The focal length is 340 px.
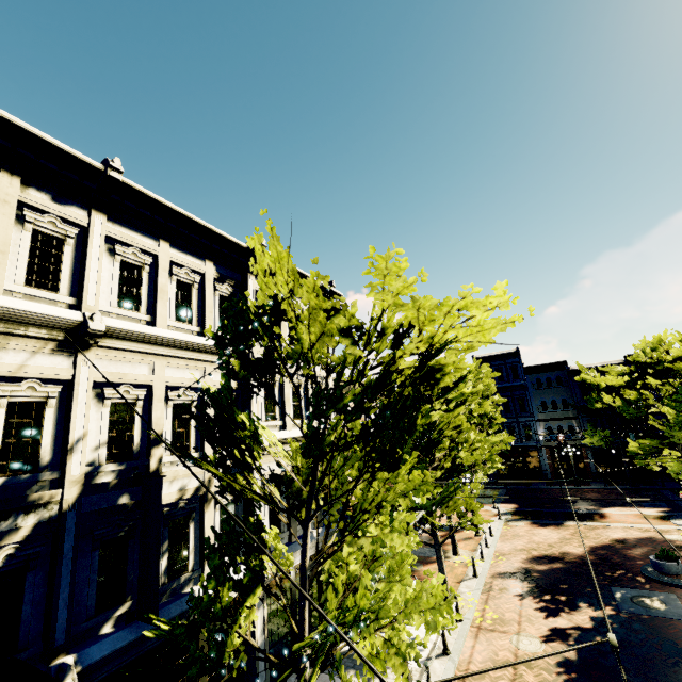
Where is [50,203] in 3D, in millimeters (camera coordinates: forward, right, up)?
(7711, -6566, 3121)

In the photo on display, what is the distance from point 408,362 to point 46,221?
28.3 ft

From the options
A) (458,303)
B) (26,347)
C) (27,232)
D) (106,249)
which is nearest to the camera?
(458,303)

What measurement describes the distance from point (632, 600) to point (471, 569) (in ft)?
20.4

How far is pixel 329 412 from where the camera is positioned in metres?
5.99

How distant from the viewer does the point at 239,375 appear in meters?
7.73

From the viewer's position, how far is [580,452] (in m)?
35.6

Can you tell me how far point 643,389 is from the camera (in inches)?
846

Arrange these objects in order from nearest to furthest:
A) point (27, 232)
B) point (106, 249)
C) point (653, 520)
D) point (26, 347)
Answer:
point (26, 347)
point (27, 232)
point (106, 249)
point (653, 520)

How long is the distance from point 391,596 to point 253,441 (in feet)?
14.4

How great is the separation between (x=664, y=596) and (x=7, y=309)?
22893 mm

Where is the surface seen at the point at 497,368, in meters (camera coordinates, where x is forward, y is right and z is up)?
(40.88, 18.71, -3.26)

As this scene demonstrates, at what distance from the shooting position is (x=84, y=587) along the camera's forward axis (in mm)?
7031

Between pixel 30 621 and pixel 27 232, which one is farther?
pixel 27 232

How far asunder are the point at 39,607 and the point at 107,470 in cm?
249

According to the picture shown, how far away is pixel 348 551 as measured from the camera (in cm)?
797

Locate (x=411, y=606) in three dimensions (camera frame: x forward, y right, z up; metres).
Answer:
(6.77, 1.41, -5.28)

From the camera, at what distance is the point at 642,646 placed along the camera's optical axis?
10828 mm

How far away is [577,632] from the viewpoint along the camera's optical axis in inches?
464

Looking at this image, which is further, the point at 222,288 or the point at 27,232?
the point at 222,288

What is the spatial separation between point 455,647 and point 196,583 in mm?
8820

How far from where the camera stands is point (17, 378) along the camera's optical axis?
6770mm

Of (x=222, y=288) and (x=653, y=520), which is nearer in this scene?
(x=222, y=288)
